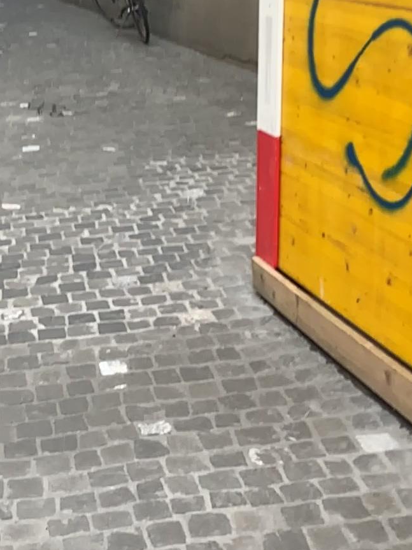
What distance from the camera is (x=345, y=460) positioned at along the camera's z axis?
9.23 feet

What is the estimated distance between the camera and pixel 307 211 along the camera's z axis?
11.5 ft

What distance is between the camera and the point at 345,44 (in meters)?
3.09

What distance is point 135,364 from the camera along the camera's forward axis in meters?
3.40

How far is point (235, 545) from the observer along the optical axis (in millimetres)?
2463

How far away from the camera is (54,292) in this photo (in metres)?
4.00

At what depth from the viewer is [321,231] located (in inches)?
136

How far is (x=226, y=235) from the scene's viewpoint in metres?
4.59

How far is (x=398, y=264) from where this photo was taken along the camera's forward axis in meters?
3.00
